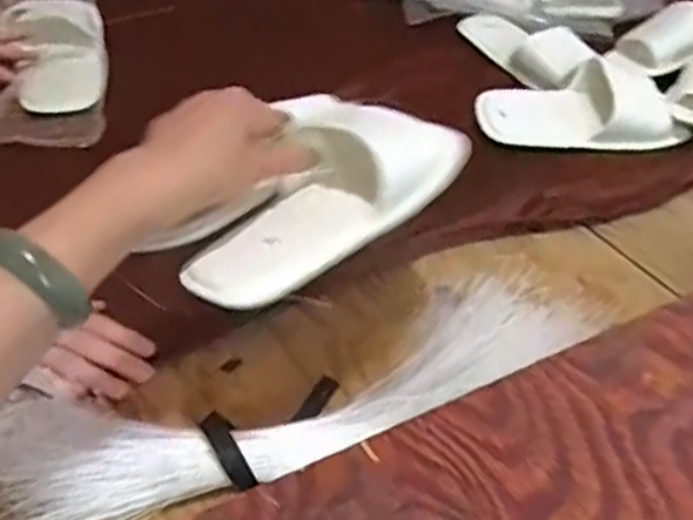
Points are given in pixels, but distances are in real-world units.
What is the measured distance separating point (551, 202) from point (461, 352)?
243 mm

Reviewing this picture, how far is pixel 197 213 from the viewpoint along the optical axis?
46.1cm

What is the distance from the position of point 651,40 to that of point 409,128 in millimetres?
551

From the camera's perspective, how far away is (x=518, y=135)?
807 mm

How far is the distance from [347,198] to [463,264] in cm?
21.3

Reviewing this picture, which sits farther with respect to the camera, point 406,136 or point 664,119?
point 664,119

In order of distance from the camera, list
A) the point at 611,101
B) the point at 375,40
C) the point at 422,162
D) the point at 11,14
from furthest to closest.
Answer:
the point at 375,40
the point at 11,14
the point at 611,101
the point at 422,162

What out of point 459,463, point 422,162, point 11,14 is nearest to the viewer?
point 459,463

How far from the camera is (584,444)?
47.3 centimetres

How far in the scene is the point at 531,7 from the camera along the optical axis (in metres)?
1.065

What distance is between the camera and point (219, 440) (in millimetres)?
506

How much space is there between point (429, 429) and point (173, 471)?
16.4cm

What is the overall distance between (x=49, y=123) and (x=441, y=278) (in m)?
0.504

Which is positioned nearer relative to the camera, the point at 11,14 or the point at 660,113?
the point at 660,113

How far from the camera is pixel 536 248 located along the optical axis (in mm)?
697

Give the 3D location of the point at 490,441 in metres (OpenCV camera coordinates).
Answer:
(0.088, 0.112, 0.471)

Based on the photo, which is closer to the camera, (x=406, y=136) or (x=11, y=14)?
(x=406, y=136)

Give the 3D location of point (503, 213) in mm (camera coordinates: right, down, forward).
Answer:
(150, -45, 733)

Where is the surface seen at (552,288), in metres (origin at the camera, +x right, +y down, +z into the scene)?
(0.173, 0.024, 0.646)

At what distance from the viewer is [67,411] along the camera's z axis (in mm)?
519

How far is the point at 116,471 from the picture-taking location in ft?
1.554

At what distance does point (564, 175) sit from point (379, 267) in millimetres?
247

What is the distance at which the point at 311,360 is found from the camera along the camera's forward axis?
0.584 m
